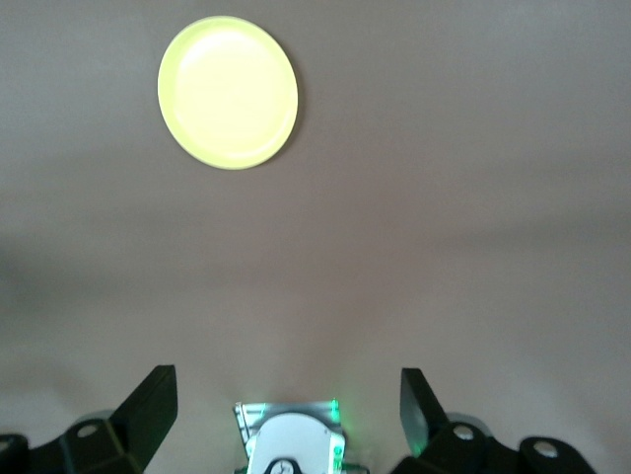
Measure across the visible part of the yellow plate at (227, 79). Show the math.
Physical size ~ 18.5 cm
Opposite edges: (158, 92), (297, 92)
Size in the image = 297 - 158 = 139 px
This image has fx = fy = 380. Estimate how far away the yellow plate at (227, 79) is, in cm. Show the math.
Depth = focal length * physical size / size in the image = 380 * 18.5 / 139 = 50.6 cm
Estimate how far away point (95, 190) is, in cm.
57.4
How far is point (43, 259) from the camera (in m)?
0.625
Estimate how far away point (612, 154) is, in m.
0.504
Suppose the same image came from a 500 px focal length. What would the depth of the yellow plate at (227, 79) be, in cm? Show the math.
Depth = focal length * physical size / size in the image = 500 * 18.5 / 139 = 66.5 cm
